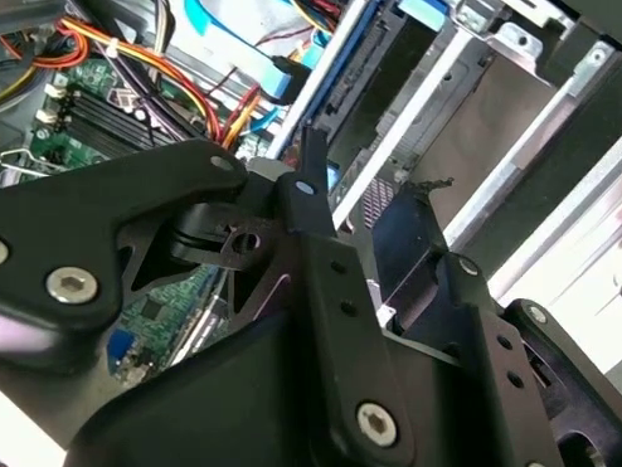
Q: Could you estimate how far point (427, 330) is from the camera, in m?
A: 0.112 meters.
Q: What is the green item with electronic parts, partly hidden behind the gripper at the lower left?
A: a circuit board
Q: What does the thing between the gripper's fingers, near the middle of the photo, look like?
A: a dark, flat-sided piece
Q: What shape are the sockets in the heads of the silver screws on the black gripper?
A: hexagonal
